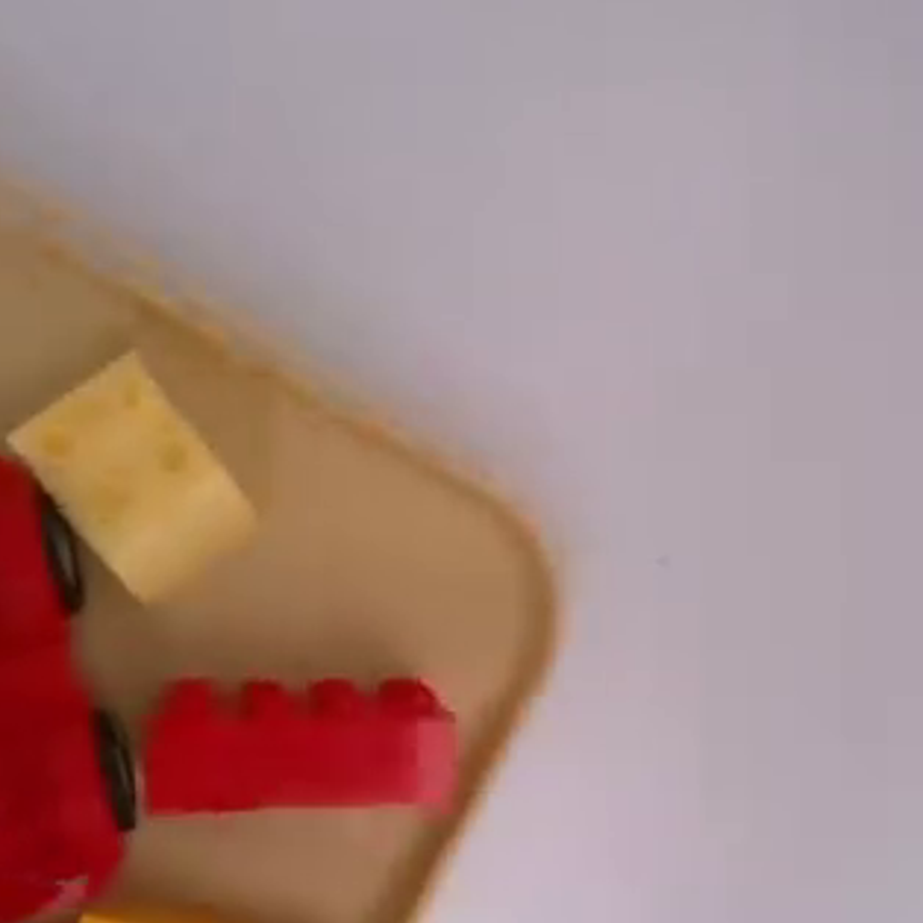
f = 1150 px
Input: When the red brick near (304,751) is moved to the pale yellow block near (133,474), does it go right or left in the photo?
Output: Left
Input: Measured from the red brick near (304,751), is the pale yellow block near (133,474) up or down in the camera frame?
Output: Up
Input: Is the pale yellow block near (133,474) narrow enough to fit in a gripper that opens to 0.07m? (Y/N)
Output: Y
